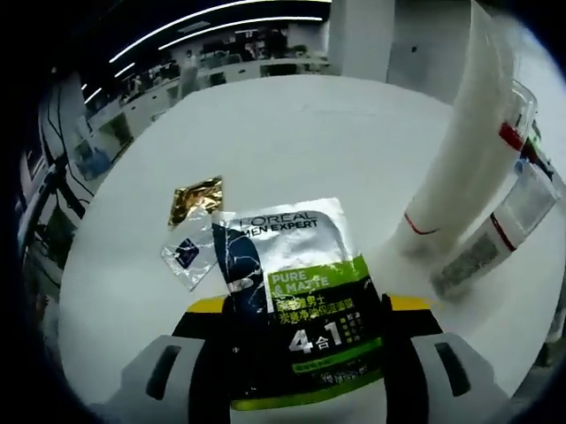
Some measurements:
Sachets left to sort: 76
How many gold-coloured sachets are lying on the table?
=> Just one
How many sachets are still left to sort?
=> 76 sachets
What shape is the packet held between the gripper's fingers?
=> It is a flat, roughly rectangular packet.
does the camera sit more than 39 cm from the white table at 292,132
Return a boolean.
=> false
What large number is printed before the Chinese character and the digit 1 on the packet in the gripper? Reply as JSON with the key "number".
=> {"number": 4}
